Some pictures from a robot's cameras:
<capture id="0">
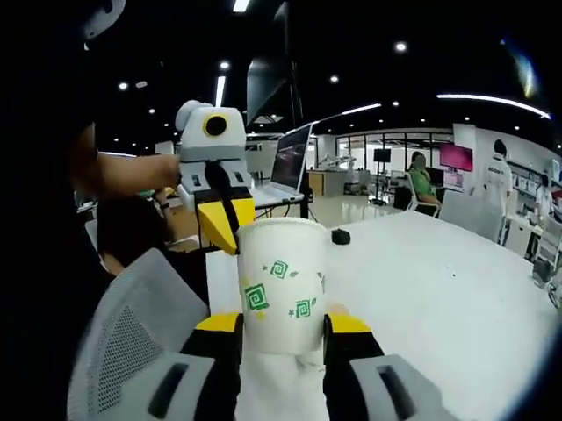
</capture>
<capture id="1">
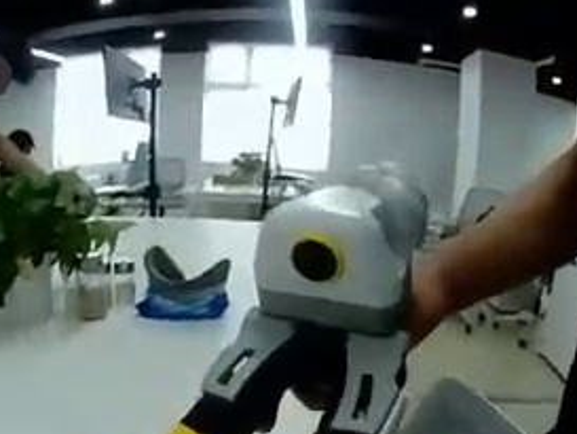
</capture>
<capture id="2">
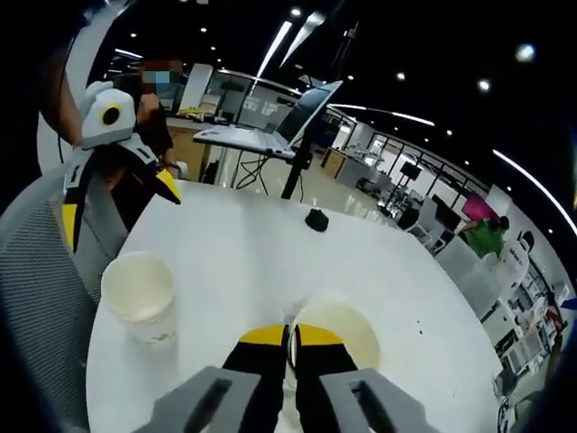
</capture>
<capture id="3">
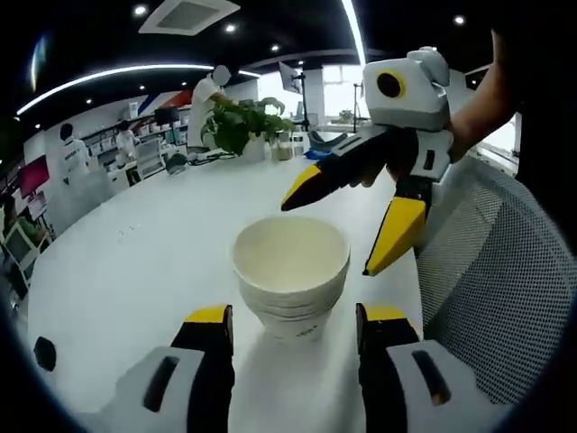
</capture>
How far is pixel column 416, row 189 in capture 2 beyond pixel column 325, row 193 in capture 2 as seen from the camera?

Taking pixel column 325, row 193 in capture 2 as the reference, pixel column 416, row 189 in capture 2 is farther away by 80.0 cm.

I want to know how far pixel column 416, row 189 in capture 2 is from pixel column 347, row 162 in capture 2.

The segment joining pixel column 416, row 189 in capture 2 and pixel column 347, row 162 in capture 2 has a length of 207.1 cm.

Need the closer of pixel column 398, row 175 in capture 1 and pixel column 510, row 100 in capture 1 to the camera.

Of pixel column 510, row 100 in capture 1 and pixel column 398, row 175 in capture 1, the one nearer the lens is pixel column 398, row 175 in capture 1.

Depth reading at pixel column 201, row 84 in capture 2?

The range from the camera to pixel column 201, row 84 in capture 2 is 406.9 cm.

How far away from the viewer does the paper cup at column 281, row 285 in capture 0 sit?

The distance between the lens and the paper cup at column 281, row 285 in capture 0 is 10.2 cm.

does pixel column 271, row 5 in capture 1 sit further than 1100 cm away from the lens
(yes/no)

No

